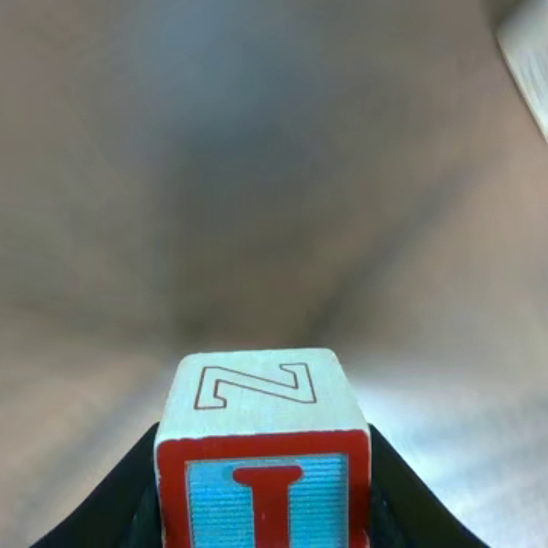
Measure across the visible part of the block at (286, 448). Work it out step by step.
True size: about 3.0 cm
Endpoints: (154, 448), (369, 448)
Size in pixels = 369 - 154 = 215 px
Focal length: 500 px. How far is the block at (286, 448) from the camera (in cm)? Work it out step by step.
Distance = focal length * true size / size in pixels = 500 * 3.0 / 215 = 7.0 cm
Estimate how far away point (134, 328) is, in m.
0.149
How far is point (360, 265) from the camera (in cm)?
14.6
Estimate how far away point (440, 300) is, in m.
0.146
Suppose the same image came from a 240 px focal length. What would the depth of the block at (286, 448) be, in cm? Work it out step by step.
Distance = focal length * true size / size in pixels = 240 * 3.0 / 215 = 3.3 cm
